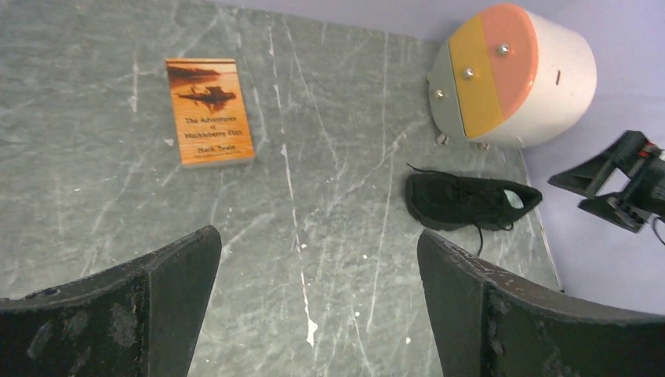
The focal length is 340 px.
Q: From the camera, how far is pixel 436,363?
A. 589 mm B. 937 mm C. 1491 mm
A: A
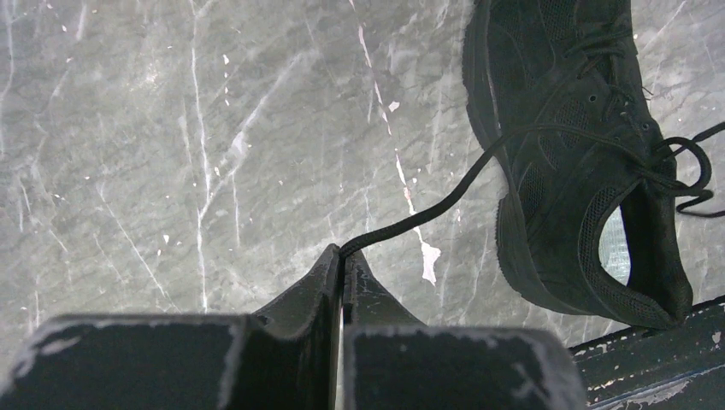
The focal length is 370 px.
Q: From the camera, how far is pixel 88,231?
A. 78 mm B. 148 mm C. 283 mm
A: C
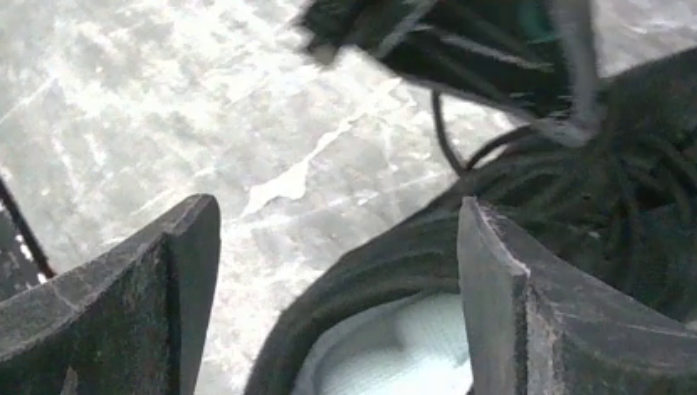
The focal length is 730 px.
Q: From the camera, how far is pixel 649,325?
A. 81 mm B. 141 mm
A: A
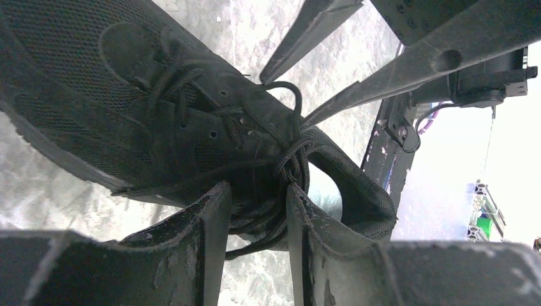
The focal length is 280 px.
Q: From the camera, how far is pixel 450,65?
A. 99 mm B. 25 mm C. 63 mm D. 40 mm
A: A
